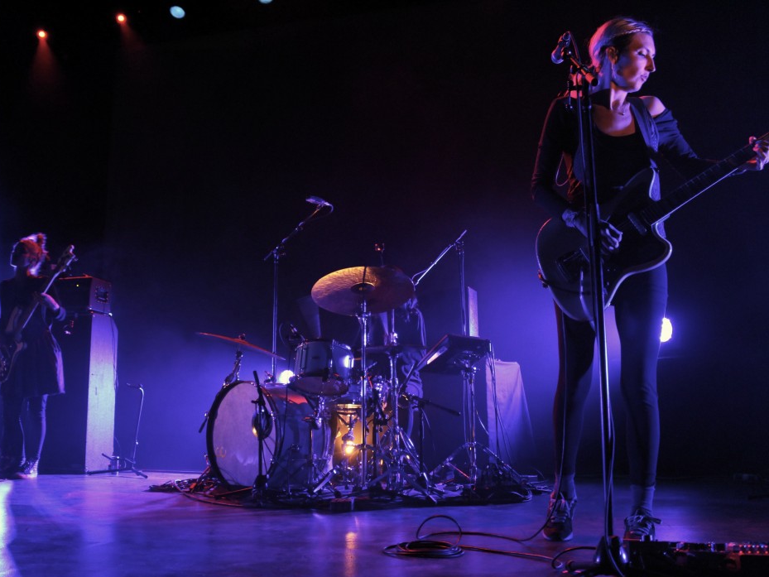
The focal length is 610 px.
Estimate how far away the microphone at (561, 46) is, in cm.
188.6
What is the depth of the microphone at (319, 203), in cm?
493.0
